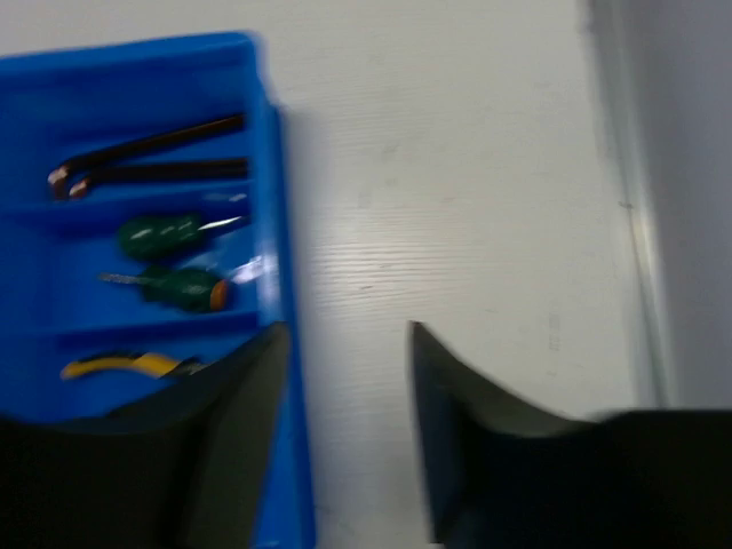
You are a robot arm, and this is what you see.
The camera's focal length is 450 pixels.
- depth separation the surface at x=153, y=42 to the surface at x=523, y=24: 8.0 centimeters
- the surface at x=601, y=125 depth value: 34.6 centimeters
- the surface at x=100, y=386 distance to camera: 32.8 centimeters
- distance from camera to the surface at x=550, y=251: 33.4 centimeters
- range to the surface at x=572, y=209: 33.7 centimeters
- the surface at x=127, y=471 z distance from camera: 5.1 centimeters
